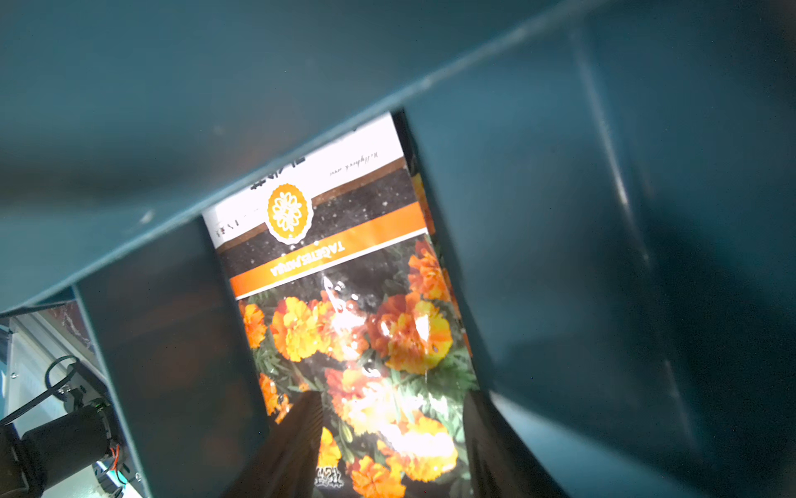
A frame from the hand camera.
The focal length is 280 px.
Operator: Does reaching the marigold seed bag seen at [345, 311] mean moving the hand left or right?
Robot: left
Operator: Ignoring left-right and up-down, how far ahead of the fingers along the gripper's axis is the marigold seed bag seen at [345, 311]? In centimetres, please. Leave out the unit.
Robot: 3.4
Operator: What vertical offset, in the gripper frame, lies between the marigold seed bag seen at [345, 311] and the gripper's approach axis? In centimetres, please. Leave out the unit. Count up as positive.
Robot: 0.9
